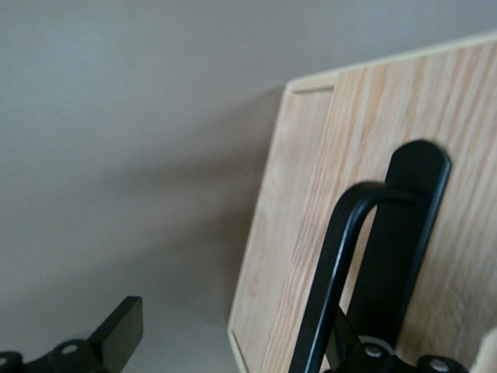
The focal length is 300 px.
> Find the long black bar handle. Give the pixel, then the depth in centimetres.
(334,272), 11.6 centimetres
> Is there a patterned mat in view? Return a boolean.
False
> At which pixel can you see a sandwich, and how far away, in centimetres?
I can't answer that: there isn't a sandwich in the photo.
